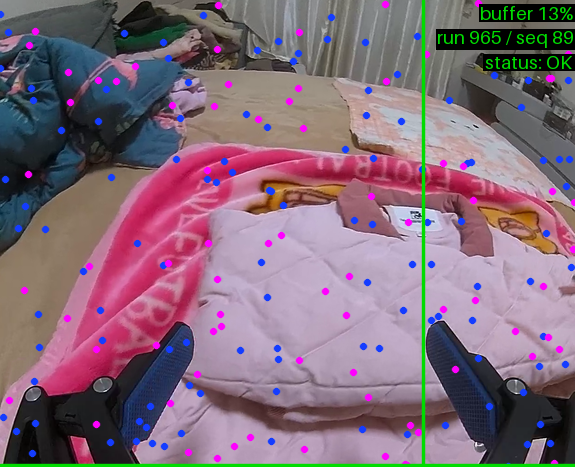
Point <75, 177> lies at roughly 48 centimeters from the camera.
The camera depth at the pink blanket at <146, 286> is 30 centimeters.
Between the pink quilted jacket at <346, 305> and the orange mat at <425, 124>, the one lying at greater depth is the orange mat.
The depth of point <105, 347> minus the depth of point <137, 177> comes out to -28 centimeters.
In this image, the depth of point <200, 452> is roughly 15 centimeters.
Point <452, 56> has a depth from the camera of 190 centimeters.
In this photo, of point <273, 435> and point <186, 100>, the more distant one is point <186, 100>.
